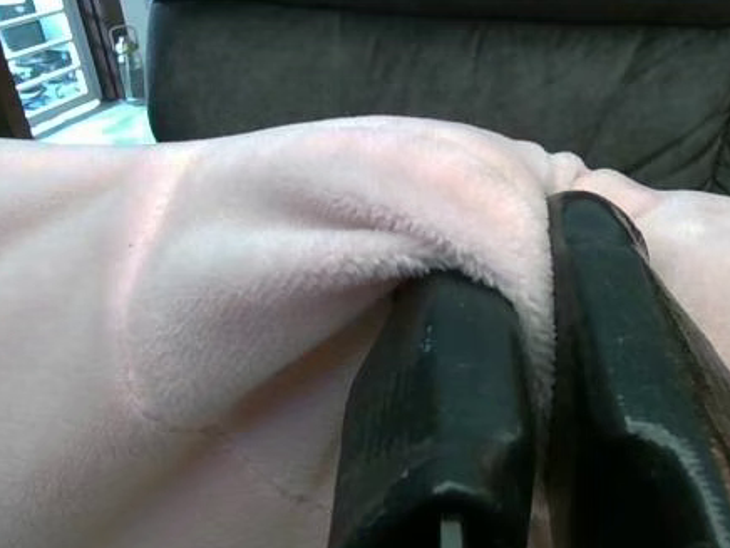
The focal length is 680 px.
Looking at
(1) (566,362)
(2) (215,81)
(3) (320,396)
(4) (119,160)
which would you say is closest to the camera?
(1) (566,362)

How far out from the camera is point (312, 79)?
0.760 metres

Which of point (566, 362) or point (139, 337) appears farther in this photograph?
point (139, 337)

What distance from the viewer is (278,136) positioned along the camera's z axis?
0.315 feet

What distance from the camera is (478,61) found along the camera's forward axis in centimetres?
70.1

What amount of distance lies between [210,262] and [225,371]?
13 millimetres

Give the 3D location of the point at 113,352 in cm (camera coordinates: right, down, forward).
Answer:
(-3.2, 1.0, 9.0)

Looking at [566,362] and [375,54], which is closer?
[566,362]

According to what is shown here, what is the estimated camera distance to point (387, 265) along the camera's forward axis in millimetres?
69

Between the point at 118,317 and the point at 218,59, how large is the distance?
765 millimetres

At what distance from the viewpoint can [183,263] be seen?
85 millimetres

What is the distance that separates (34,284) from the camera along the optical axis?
10.6 centimetres

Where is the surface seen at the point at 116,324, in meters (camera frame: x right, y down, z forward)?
(-0.032, 0.006, 0.091)

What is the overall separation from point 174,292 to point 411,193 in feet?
0.103

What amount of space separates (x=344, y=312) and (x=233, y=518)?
4.0cm

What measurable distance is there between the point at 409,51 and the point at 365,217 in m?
0.693

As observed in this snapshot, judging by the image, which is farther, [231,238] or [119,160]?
[119,160]

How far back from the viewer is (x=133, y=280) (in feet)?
0.302

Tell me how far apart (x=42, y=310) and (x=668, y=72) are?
2.256ft

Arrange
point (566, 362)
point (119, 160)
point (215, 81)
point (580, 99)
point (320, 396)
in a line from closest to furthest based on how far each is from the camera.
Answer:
point (566, 362)
point (320, 396)
point (119, 160)
point (580, 99)
point (215, 81)

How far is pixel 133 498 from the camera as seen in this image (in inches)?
3.70

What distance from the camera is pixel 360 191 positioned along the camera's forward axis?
0.246ft

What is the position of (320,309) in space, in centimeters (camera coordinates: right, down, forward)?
(-0.5, 0.4, 7.4)
